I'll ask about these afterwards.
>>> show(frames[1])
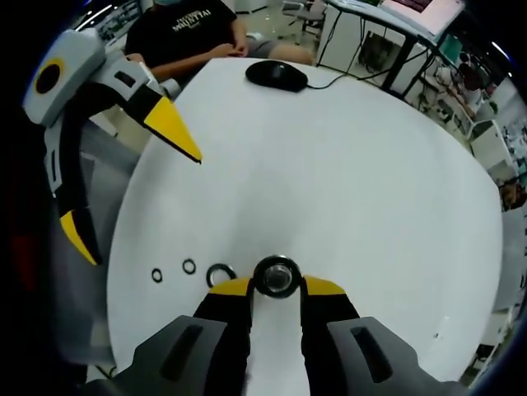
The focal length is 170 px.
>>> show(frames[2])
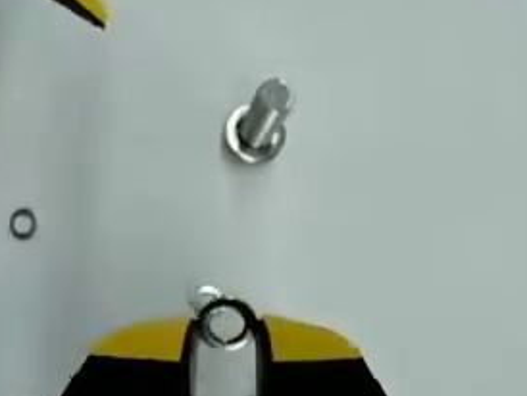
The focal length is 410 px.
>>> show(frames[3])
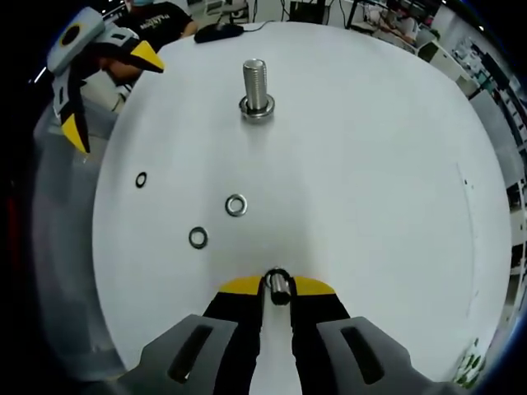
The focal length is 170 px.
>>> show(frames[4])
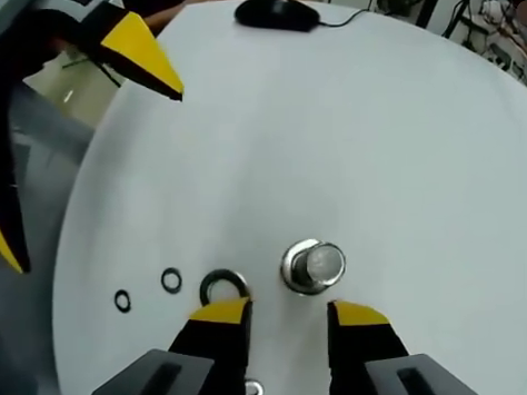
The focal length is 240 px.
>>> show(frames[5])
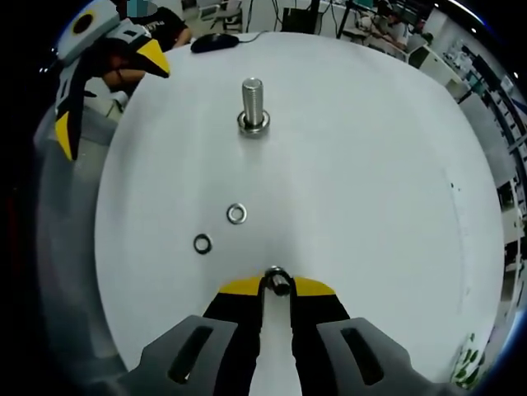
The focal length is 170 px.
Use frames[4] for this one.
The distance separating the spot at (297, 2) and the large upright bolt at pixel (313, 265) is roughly 30.7 cm.
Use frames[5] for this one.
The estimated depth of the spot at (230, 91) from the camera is 21.0 cm.
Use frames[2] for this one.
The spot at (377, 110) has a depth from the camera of 27.8 cm.
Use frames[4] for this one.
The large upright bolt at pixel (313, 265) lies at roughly 9.0 cm from the camera.
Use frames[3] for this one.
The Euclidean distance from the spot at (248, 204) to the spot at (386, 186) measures 13.7 cm.
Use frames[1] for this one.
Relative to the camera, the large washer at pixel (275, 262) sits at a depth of 12.8 cm.
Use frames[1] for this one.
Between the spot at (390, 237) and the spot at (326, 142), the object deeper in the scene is the spot at (326, 142).
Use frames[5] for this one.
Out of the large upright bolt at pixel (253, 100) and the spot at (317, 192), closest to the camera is the large upright bolt at pixel (253, 100).
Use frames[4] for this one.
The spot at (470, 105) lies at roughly 18.9 cm from the camera.
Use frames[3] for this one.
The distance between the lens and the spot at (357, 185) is 15.0 cm.
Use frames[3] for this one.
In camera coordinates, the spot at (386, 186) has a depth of 15.0 cm.
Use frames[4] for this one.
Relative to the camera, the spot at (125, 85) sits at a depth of 23.3 cm.
